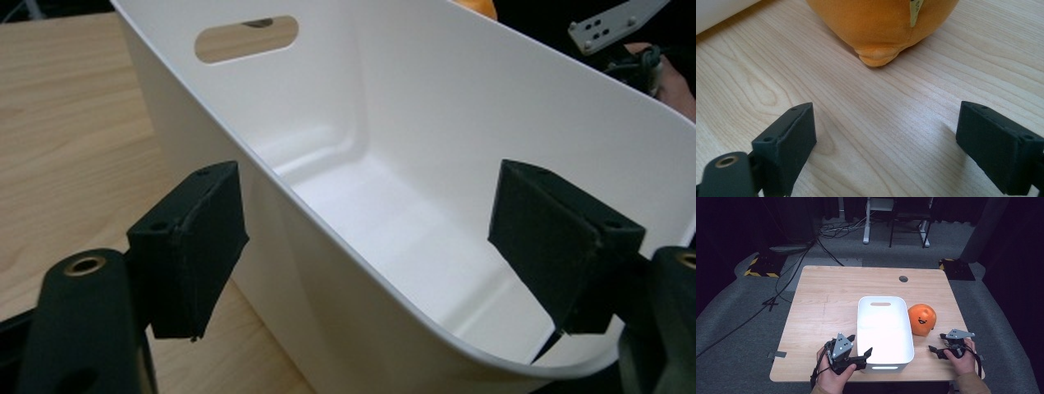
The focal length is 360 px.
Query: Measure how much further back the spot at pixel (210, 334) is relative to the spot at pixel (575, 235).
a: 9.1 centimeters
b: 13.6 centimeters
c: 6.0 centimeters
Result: b: 13.6 centimeters
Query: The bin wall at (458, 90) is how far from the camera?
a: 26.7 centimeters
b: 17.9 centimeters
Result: a: 26.7 centimeters
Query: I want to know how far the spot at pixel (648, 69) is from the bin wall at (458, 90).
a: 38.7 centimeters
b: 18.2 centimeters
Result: b: 18.2 centimeters
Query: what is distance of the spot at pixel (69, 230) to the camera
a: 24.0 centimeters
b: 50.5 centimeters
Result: a: 24.0 centimeters
